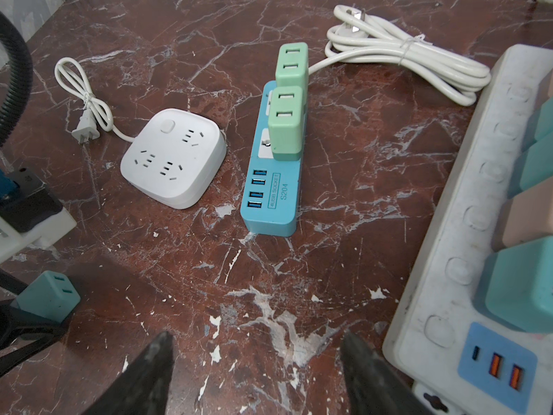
1. Looking at this photo, what's the depth of pixel x=483, y=313?
16.2 cm
2. At what distance from the camera does pixel x=501, y=36 appear?
30.0 cm
3. So how far away from us is pixel x=334, y=354 in this picture?
18.8 cm
4. camera to pixel x=86, y=324 distance pls
20.9 cm
5. Can you tell me which is farther away, pixel x=524, y=222 or pixel x=187, y=375?
pixel x=187, y=375
